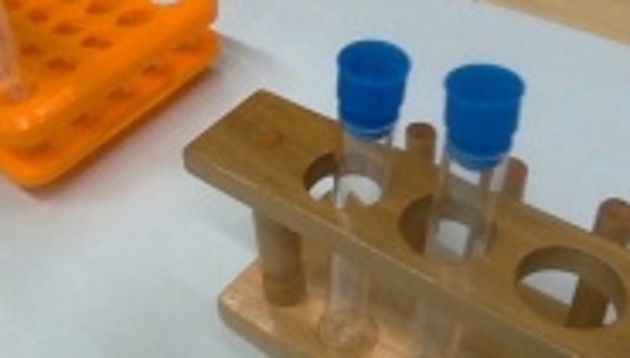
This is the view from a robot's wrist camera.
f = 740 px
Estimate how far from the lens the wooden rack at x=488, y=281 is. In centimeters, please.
~17.0 centimeters
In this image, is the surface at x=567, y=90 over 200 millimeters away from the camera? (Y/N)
Y
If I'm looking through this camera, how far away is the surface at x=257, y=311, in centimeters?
~25.3 centimeters
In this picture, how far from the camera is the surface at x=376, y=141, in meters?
~0.175 meters
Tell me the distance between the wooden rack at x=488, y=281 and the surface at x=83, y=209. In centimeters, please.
~20.0 centimeters
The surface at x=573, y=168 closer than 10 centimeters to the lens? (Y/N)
N
